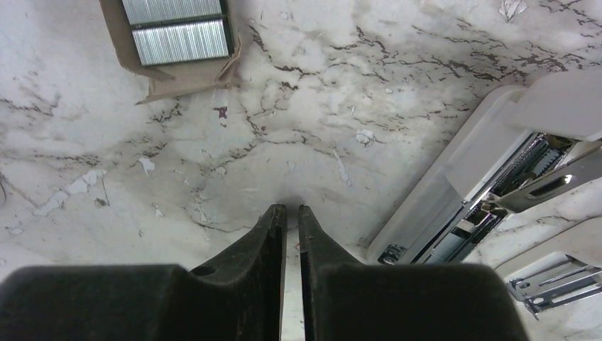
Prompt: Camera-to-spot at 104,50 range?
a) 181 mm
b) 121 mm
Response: b) 121 mm

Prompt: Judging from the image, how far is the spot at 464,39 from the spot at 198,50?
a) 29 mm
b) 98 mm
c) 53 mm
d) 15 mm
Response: b) 98 mm

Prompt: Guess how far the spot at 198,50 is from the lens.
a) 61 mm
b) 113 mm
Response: b) 113 mm

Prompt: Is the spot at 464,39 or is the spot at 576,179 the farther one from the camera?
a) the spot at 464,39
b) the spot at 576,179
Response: a) the spot at 464,39

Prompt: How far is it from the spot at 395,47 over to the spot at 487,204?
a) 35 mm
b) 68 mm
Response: b) 68 mm

